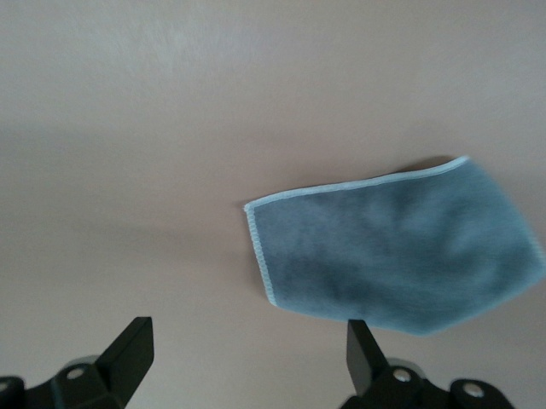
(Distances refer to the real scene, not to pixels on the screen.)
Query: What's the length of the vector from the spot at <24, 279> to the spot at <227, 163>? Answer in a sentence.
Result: The 3D distance between the spot at <24, 279> and the spot at <227, 163> comes to 23.9 centimeters.
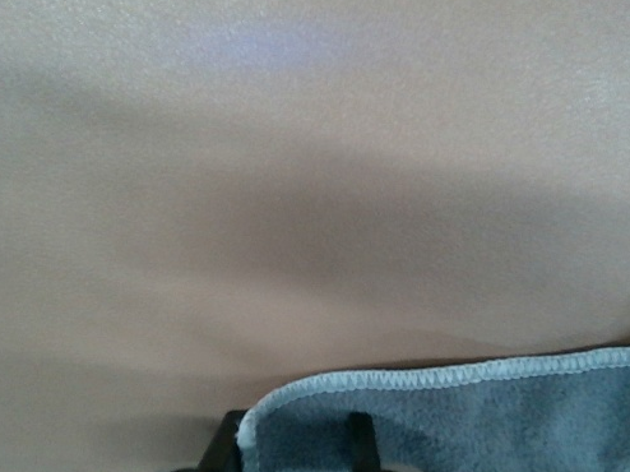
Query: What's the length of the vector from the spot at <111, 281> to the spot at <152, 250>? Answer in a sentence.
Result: The 3D distance between the spot at <111, 281> and the spot at <152, 250> comes to 1.5 centimeters.
